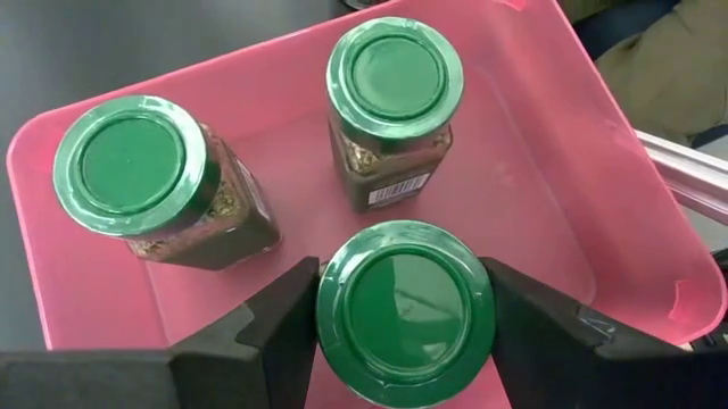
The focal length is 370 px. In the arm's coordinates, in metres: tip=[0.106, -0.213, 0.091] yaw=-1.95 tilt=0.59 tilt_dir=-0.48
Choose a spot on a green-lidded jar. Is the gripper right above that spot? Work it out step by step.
Green-lidded jar: at (404, 309)
Where the gripper would land: (401, 272)
Gap right in the picture: about -0.002 m
Gap up in the picture: about -0.011 m
Picture right, in the arm's axes = (cos(yaw), sin(yaw)) = (cos(-1.95), sin(-1.95)) = (-0.370, -0.929)
Picture up, in the arm's axes = (-sin(yaw), cos(yaw)) = (0.929, -0.370)
Move = gap right * picture right + gap up * picture up = -0.002 * (-0.370, -0.929) + (-0.011) * (0.929, -0.370) = (-0.009, 0.006) m
Goal = tip + move = (0.106, -0.213) + (-0.009, 0.006) = (0.097, -0.207) m
Length of the move = sqrt((-0.009)^2 + 0.006^2) = 0.011 m
Lined up (within 0.02 m)? 0.011 < 0.02, so yes
